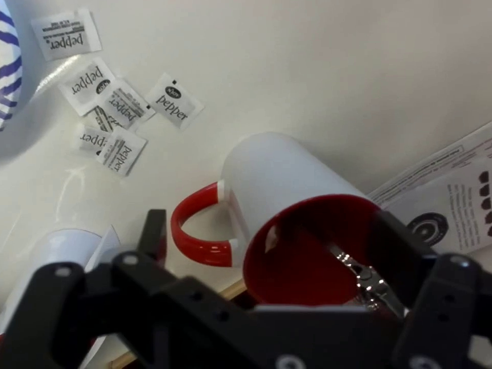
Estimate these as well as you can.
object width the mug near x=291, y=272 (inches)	3
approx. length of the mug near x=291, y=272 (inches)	5
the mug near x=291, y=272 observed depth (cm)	24
